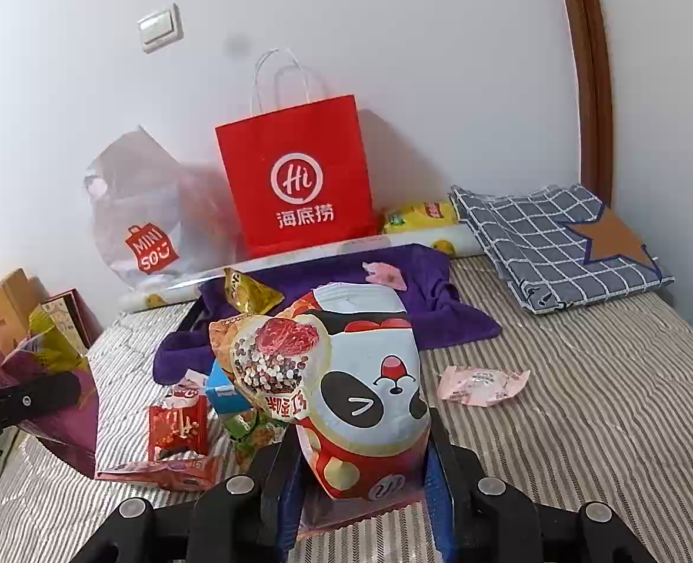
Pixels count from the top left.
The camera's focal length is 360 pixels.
Q1. Give me the depth of the folded checked blanket at (553,243).
A1. 471 millimeters

Q2. For the striped quilted bed at (624,396) and point (634,170), which is farther from the camera?
A2. Point (634,170)

Q3. Would you say point (543,522) or point (527,128) is farther from the camera?
A3. Point (527,128)

Q4. I want to know how far point (460,413) is from the camera.
A4. 275 millimeters

Q5. What's the distance to point (366,16) from the camera position?
A5. 520 millimeters

